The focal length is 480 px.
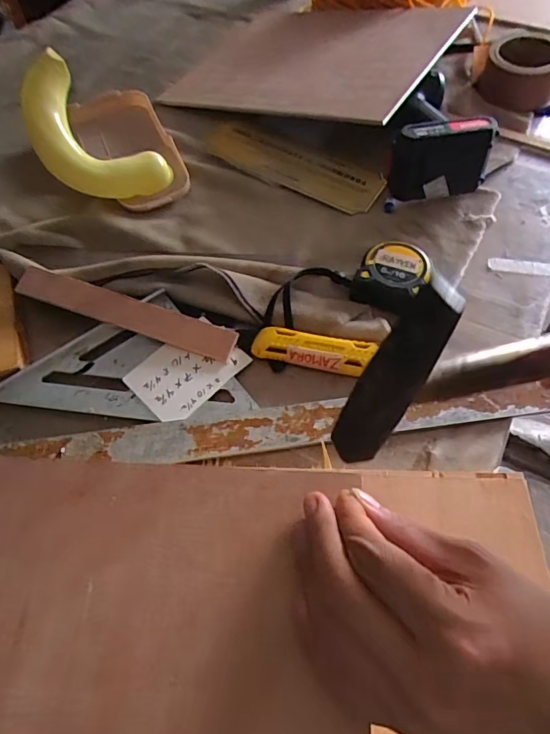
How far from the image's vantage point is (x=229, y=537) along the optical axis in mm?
239

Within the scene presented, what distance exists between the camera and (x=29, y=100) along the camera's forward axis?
1.561 feet

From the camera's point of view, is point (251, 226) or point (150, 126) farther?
point (150, 126)

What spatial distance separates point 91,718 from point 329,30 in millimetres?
825

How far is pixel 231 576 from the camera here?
0.229m

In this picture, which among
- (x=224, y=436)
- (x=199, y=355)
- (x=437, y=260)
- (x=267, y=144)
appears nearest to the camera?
(x=224, y=436)

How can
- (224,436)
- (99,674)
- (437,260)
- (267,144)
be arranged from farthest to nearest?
1. (267,144)
2. (437,260)
3. (224,436)
4. (99,674)

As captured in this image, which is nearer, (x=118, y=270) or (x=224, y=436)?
(x=224, y=436)

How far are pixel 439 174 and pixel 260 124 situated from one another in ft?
0.772

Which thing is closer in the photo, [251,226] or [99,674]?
[99,674]

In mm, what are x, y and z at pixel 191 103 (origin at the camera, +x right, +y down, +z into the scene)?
(-116, -362, 659)

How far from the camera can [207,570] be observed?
23.1 cm

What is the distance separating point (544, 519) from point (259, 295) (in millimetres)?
984

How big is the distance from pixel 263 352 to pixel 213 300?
78mm

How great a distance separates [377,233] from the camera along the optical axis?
0.522m

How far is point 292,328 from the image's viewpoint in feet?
1.451

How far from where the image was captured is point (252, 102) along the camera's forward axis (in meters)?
0.613

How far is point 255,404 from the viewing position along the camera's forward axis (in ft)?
1.356

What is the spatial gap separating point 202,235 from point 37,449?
0.921 feet

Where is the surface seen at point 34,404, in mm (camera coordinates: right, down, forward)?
(-211, 33, 419)

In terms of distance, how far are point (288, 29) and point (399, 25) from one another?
7.47 inches

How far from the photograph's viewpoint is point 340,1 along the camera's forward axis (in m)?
0.729

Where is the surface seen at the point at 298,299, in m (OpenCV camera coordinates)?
(0.023, -0.064, 0.459)
